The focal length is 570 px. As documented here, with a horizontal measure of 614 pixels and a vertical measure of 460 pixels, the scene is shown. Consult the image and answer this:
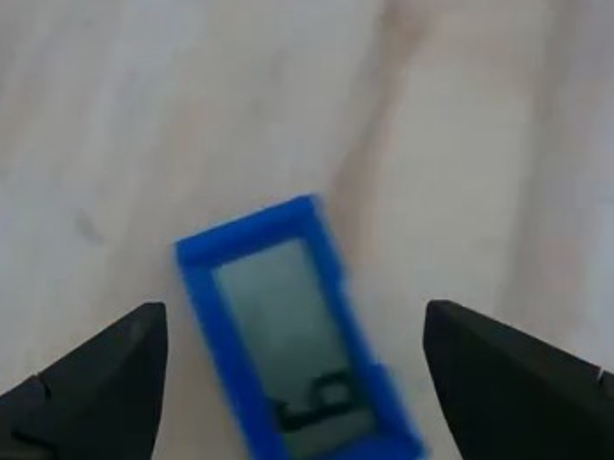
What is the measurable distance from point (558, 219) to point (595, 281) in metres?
0.018

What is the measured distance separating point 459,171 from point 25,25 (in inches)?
4.71

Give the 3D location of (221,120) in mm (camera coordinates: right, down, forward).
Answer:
(-22, -28, 145)

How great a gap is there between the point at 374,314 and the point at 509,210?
0.046 metres

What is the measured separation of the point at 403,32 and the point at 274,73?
0.126 feet

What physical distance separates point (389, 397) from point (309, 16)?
0.100 m

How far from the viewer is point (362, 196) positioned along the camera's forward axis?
0.486ft

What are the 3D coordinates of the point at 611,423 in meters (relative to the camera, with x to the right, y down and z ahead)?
(0.032, 0.021, 0.066)

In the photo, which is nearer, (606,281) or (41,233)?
(41,233)

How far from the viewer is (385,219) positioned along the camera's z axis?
0.148 m

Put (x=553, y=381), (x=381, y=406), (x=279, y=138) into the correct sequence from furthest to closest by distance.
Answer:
1. (x=279, y=138)
2. (x=381, y=406)
3. (x=553, y=381)

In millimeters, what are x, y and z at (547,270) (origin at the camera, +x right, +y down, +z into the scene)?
(61, 10, 153)

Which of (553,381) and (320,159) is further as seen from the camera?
(320,159)

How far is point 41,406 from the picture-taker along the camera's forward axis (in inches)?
2.50

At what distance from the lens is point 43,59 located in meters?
0.139

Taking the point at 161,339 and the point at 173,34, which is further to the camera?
the point at 173,34

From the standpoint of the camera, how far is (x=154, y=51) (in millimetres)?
146

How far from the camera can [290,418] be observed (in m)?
0.121

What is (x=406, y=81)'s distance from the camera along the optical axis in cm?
15.7

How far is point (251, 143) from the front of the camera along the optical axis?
0.477 feet

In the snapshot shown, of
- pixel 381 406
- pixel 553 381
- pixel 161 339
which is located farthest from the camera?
pixel 381 406

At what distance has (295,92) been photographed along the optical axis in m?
0.151

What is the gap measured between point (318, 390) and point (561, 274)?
7.3 centimetres
